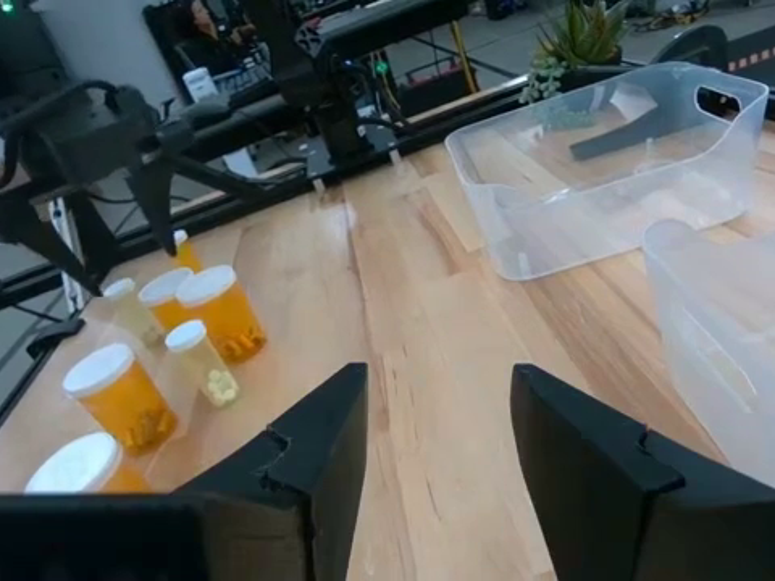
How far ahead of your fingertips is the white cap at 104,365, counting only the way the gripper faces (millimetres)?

200 mm from the fingertips.

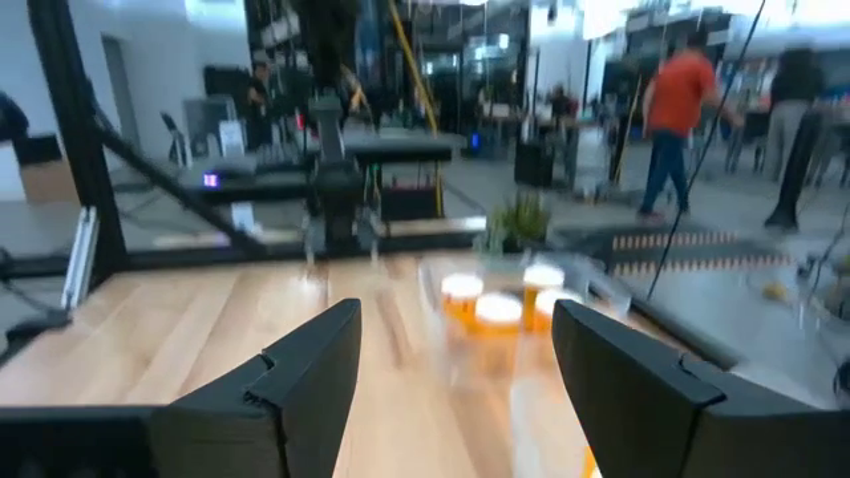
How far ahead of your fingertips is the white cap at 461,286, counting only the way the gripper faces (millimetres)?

325 mm from the fingertips.

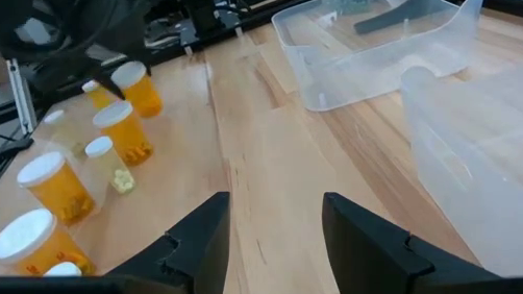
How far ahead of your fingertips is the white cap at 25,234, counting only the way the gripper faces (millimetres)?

109 mm from the fingertips.

